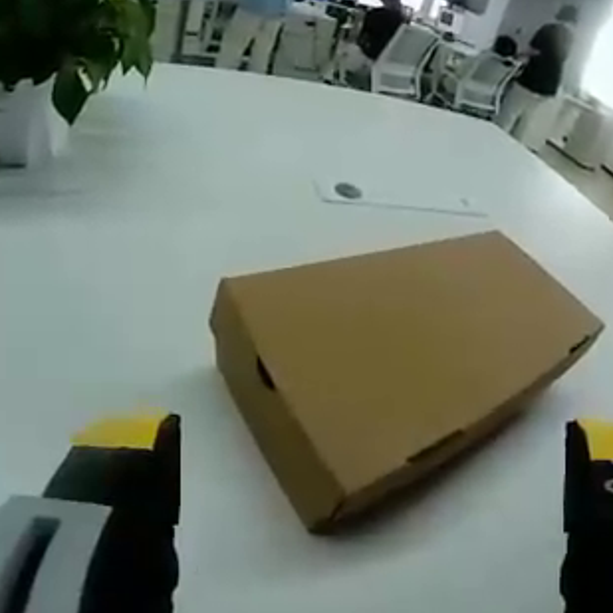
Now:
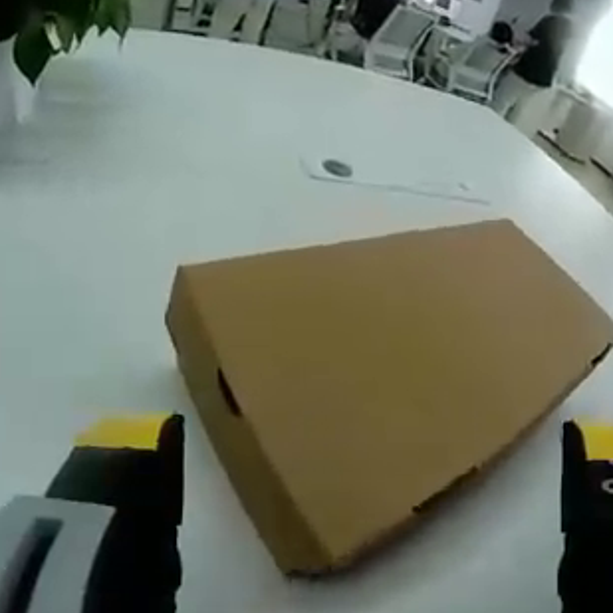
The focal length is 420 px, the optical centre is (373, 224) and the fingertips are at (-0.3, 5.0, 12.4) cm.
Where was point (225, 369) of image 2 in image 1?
[263, 357]
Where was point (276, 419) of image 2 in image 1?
[303, 391]
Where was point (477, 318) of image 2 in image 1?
[467, 314]
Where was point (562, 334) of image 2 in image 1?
[543, 326]
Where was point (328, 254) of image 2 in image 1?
[346, 266]
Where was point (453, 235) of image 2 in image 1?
[450, 246]
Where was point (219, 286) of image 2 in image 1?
[258, 294]
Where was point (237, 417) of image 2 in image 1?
[272, 392]
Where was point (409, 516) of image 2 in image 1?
[407, 466]
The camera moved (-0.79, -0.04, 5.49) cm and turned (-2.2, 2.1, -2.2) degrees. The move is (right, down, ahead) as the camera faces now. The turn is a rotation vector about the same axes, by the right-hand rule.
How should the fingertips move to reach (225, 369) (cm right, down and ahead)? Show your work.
Same point in image 1: (263, 357)
Lens distortion: too large to triangulate
Depth ≈ 16.3 cm
Right of the camera ≈ -6.3 cm
Down from the camera ≈ 6.2 cm
Offset = (right, down, depth) − fingertips = (-6.3, 6.2, 16.3) − (-0.3, 5.0, 12.4) = (-6.0, 1.2, 3.9) cm
Is that point where the fingertips would close? no
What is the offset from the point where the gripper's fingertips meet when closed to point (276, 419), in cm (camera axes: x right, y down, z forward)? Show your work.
Same point in image 1: (303, 391)
Lens distortion: too large to triangulate
Depth ≈ 15.3 cm
Right of the camera ≈ -3.9 cm
Down from the camera ≈ 7.8 cm
Offset = (right, down, depth) − fingertips = (-3.9, 7.8, 15.3) − (-0.3, 5.0, 12.4) = (-3.6, 2.8, 2.9) cm
Is that point where the fingertips would close? no
